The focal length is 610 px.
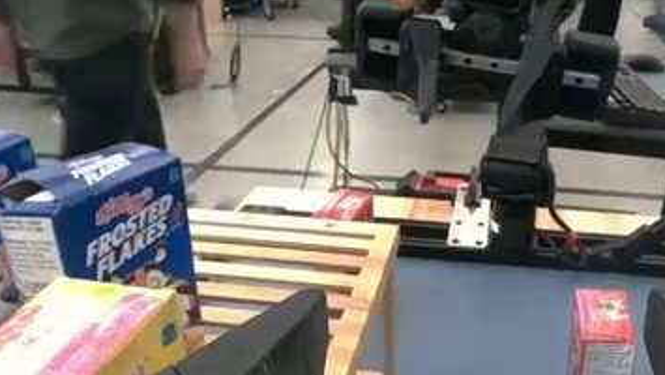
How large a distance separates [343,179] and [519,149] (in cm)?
83.6

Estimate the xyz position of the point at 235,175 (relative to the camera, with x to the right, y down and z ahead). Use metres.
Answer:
(-0.483, -0.059, 3.249)

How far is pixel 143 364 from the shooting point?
0.195m

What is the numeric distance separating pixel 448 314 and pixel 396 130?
9.800 ft

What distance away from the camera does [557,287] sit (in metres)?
0.687

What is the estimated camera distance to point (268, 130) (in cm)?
384.0

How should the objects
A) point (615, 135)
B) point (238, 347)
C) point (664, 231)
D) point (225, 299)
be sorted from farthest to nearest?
point (615, 135) > point (664, 231) > point (225, 299) > point (238, 347)

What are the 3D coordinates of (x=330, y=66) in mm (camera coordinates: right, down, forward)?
(1, -239, 1231)

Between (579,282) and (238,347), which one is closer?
(238,347)

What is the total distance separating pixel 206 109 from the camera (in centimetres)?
424.2

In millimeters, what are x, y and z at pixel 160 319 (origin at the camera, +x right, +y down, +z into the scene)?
(-53, 42, 201)

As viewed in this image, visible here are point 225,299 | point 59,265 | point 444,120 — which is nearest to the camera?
point 59,265

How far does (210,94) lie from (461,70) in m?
4.257

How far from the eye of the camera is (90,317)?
189mm

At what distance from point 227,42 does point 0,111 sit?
2.023 meters

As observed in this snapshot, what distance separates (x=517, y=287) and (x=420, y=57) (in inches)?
15.22

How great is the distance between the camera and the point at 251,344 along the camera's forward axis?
0.083m

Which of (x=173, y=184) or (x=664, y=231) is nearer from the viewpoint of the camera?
(x=173, y=184)

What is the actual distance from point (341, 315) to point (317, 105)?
389.2 centimetres

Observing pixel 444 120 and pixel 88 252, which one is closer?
pixel 88 252

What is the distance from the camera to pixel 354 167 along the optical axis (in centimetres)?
311.9

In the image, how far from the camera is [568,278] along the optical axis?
702mm

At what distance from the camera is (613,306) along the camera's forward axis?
0.448 meters
